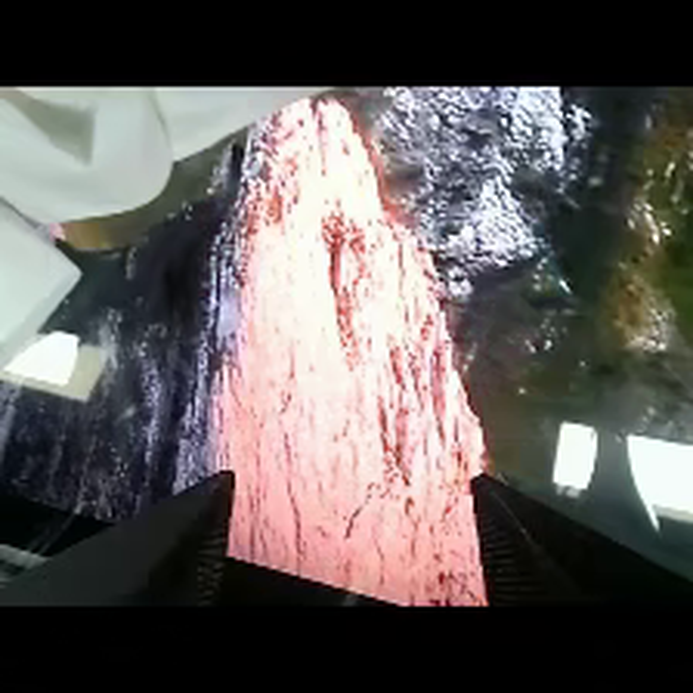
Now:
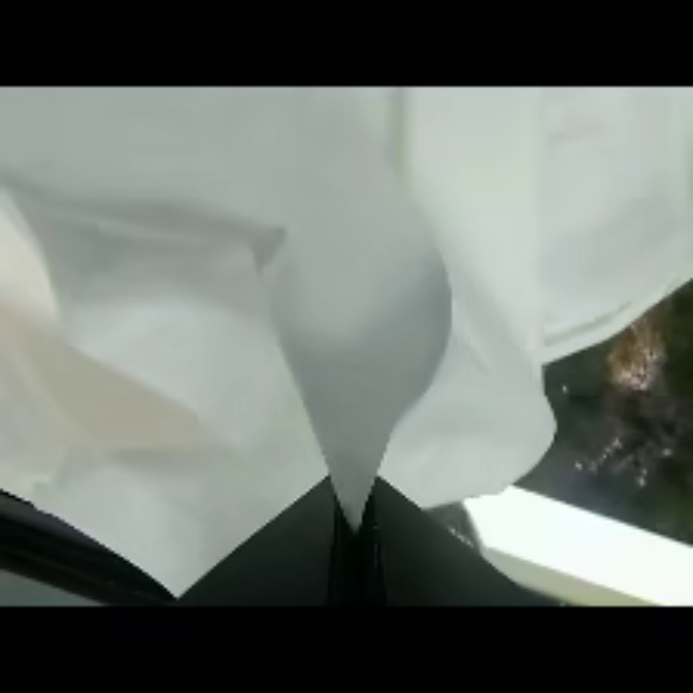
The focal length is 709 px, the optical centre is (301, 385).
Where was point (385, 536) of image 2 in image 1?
on the gripper
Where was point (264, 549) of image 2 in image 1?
on the gripper
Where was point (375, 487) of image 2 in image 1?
on the gripper
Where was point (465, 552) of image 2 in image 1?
on the gripper
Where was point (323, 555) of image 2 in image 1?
on the gripper
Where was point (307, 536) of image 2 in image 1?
on the gripper
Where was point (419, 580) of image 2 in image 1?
on the gripper
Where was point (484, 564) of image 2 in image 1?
on the gripper
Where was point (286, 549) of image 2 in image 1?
on the gripper
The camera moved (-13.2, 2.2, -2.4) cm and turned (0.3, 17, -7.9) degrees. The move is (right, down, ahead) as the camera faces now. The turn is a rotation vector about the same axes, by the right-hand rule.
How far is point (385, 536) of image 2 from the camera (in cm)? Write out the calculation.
Same point in image 1: it moves with the camera, so can't triangulate
Estimated depth ~ 13.2 cm
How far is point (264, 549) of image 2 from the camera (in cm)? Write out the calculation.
Same point in image 1: it moves with the camera, so can't triangulate
Estimated depth ~ 12.2 cm
